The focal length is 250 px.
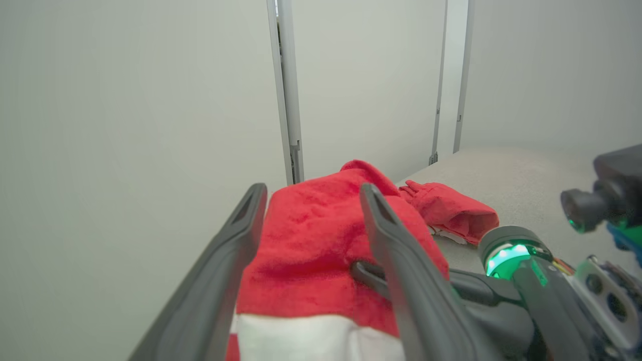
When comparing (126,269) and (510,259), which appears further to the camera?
(126,269)

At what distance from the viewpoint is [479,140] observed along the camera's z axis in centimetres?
121.8

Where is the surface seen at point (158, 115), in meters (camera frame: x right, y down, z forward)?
(-0.343, -0.124, 0.508)

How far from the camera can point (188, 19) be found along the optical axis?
0.51m

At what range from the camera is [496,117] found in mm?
1123

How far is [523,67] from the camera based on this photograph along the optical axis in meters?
0.98

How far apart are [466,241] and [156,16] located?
738 mm

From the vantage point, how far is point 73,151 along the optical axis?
0.43 metres

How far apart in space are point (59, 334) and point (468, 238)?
32.59 inches

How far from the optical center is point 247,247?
8.2cm

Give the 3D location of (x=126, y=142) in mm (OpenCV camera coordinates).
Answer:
(-391, -62, 479)

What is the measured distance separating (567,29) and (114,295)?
1607 mm

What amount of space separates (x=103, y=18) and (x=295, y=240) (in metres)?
0.57

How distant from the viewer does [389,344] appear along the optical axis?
11.2 cm

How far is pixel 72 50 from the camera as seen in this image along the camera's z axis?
0.40m

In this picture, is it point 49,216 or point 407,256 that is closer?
point 407,256

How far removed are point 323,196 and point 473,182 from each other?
2.341ft

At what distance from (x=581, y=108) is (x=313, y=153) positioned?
1025 millimetres

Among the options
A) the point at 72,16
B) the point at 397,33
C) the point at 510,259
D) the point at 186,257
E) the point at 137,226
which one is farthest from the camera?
the point at 397,33

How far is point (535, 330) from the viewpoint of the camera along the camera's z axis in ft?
0.32

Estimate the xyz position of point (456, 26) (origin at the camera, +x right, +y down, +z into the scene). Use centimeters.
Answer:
(64.8, -70.6, 114.3)

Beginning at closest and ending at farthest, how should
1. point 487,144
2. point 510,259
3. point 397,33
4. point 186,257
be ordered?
point 510,259 < point 186,257 < point 397,33 < point 487,144

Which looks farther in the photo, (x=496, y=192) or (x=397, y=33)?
(x=397, y=33)
